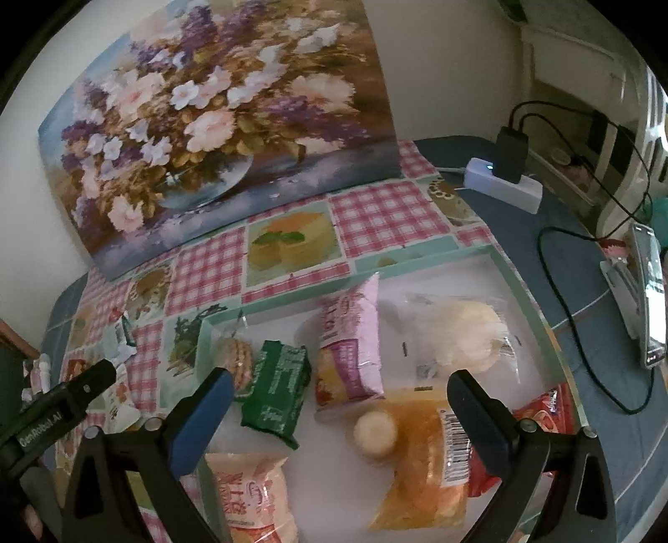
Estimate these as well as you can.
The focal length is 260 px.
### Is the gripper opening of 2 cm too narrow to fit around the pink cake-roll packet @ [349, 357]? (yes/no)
Yes

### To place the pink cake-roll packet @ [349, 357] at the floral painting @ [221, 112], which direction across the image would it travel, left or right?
Left

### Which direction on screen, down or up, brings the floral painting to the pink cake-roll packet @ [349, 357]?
Down

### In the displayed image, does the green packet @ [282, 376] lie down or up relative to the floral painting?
Down

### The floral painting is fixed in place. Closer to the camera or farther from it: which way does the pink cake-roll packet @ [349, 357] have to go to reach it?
Farther

